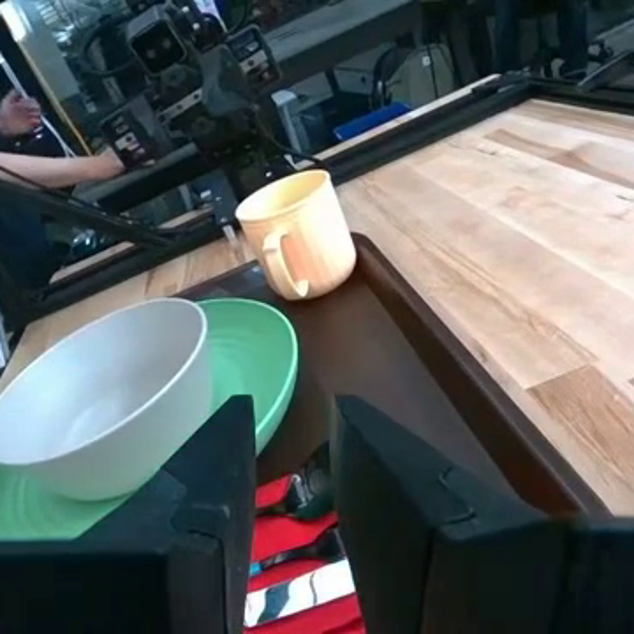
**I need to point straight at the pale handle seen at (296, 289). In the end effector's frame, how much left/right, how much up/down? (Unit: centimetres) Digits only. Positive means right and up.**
[3.9, -8.5]

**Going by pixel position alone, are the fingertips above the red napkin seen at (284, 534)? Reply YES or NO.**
YES

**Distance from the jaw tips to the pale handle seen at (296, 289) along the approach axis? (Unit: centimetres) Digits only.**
34.4

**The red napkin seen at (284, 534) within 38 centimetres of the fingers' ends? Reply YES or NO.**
YES

